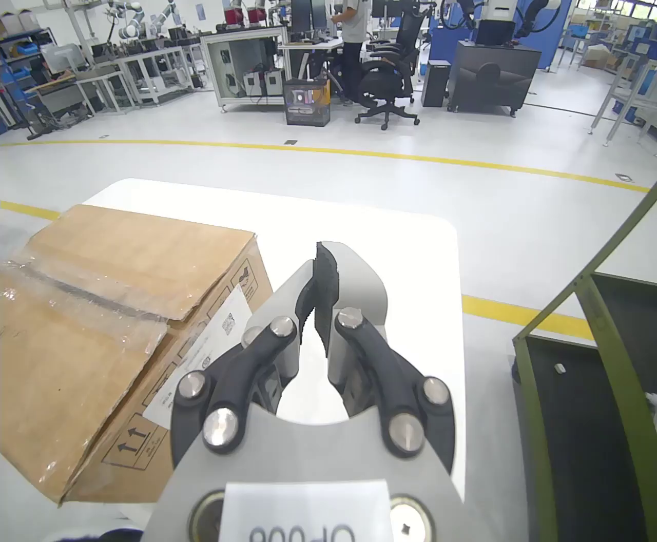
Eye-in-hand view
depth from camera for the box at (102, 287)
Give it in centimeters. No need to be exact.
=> Estimated at 22cm.
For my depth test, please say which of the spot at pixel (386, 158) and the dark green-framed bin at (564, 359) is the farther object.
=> Looks like the spot at pixel (386, 158).
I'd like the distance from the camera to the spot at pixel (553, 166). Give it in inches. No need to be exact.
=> About 74in from the camera.
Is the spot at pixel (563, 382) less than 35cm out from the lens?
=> No.
